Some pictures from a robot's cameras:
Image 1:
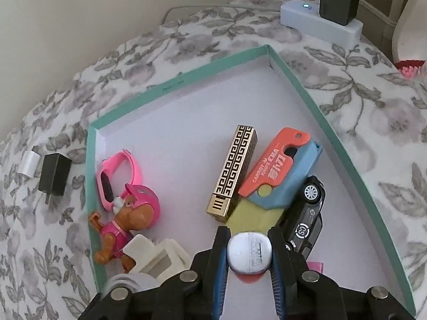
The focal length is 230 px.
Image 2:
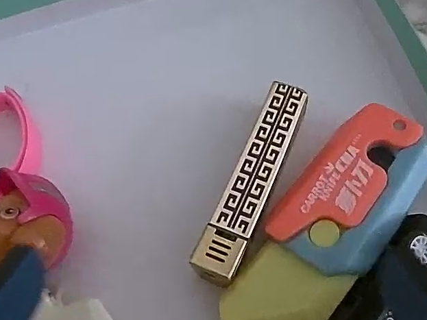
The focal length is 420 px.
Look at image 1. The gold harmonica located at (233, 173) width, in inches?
0.7 inches.
